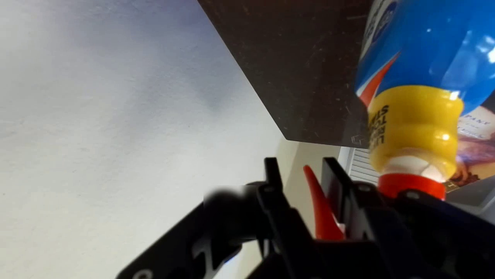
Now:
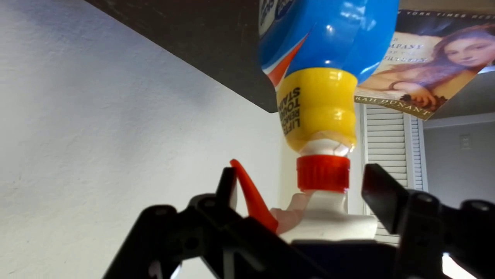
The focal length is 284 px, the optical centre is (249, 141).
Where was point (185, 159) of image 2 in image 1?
[183, 158]
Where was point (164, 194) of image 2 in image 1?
[153, 186]
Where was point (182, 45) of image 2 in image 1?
[245, 47]
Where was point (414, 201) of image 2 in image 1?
on the gripper
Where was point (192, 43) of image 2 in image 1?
[256, 48]
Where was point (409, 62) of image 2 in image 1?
[465, 134]
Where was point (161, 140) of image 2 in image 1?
[168, 131]
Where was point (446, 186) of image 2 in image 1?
hidden
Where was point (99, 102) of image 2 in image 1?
[125, 73]
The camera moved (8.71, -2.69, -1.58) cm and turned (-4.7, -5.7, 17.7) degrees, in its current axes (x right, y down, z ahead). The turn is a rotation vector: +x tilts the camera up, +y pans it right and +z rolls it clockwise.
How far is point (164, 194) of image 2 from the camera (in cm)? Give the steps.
Match in image 1: (153, 186)
Lens distortion: small
With the camera's turn undone = (153, 186) rotated by (4.7, 5.7, -17.7) degrees = (198, 184)
Disparity in x = 198 - 164 = 34 px
Pixels from centre = 198 - 249 = -51 px
Depth = (focal length * move right - pixels from centre * move ahead) / disparity = (284 * 8.71 - (-51) * (-1.58)) / 34 = (2473.64 - 80.58) / 34 = 2393.06 / 34 = 70.4 cm
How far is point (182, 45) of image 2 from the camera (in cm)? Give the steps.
Match in image 1: (245, 47)
Lens distortion: small
With the camera's turn undone = (245, 47) rotated by (4.7, 5.7, -17.7) degrees = (240, 22)
Disparity in x = 240 - 182 = 58 px
Pixels from centre = 240 - 249 = -9 px
Depth = (focal length * move right - pixels from centre * move ahead) / disparity = (284 * 8.71 - (-9) * (-1.58)) / 58 = (2473.64 - 14.22) / 58 = 2459.42 / 58 = 42.4 cm
